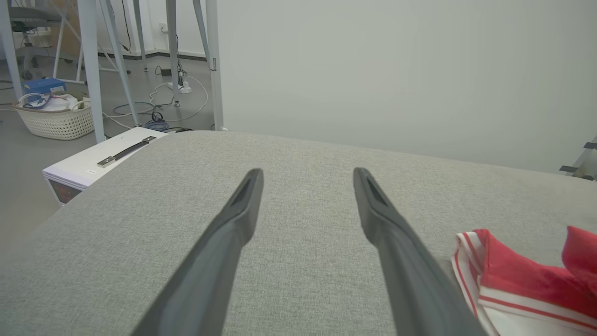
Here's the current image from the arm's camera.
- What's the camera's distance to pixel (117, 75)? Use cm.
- 202.3 centimetres
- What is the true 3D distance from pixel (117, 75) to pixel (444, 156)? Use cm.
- 259.9 centimetres
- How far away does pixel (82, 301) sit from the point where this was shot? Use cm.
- 18.5 centimetres
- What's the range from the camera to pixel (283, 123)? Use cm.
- 72.5 centimetres
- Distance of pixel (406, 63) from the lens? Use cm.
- 59.4 centimetres
